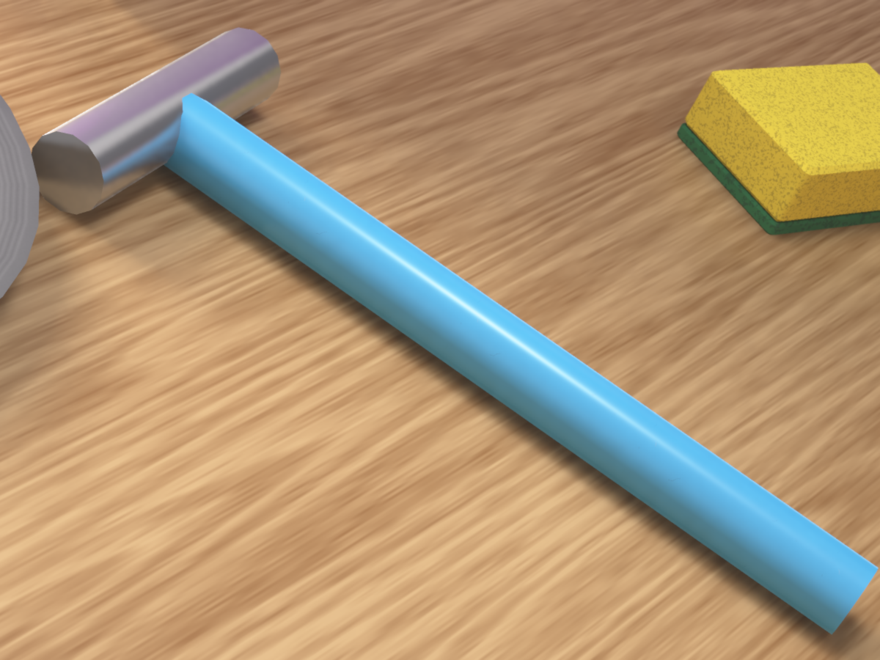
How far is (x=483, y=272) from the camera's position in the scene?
0.834 m

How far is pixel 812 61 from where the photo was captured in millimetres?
1062

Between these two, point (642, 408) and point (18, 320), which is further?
point (642, 408)

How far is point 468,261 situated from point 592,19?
0.679 ft

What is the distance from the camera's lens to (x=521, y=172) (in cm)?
89.4

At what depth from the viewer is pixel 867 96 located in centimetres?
98.1

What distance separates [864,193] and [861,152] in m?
0.017

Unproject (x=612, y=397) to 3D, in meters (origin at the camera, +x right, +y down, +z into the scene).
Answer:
(0.053, 0.021, 0.764)

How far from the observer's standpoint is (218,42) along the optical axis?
0.827 meters

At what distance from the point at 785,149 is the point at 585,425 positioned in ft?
0.674

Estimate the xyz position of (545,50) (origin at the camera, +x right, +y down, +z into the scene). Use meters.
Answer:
(0.042, -0.109, 0.971)

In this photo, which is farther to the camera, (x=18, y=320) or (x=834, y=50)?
(x=834, y=50)

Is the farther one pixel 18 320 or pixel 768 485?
pixel 768 485

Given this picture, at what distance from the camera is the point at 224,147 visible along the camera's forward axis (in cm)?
78.5

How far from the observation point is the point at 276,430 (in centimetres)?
72.6

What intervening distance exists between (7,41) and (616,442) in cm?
24.5

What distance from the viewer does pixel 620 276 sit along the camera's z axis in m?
0.868
